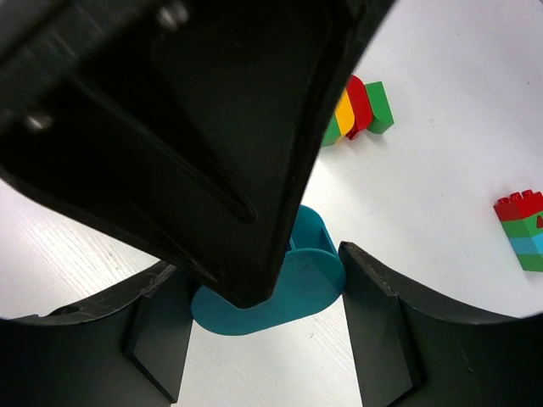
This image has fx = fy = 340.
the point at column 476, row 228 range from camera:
36.0cm
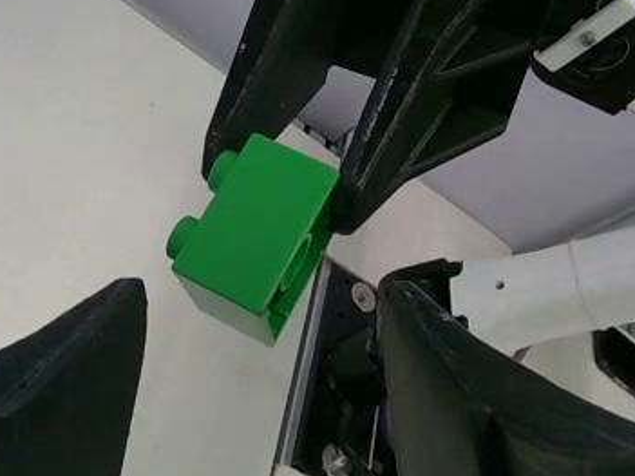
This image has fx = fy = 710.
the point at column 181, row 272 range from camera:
12.4cm
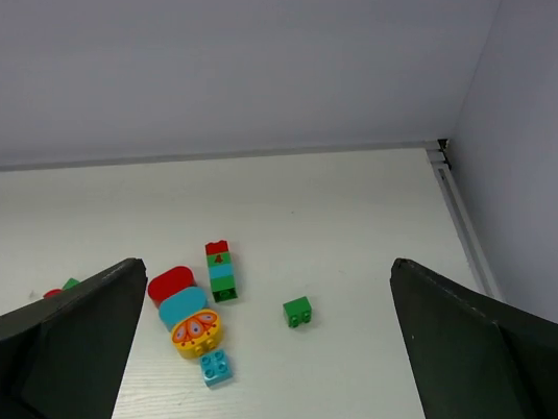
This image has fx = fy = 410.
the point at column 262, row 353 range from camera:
50.3cm
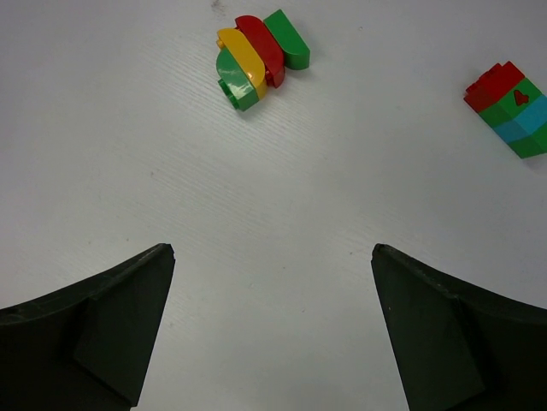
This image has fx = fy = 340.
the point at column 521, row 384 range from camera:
6.0cm
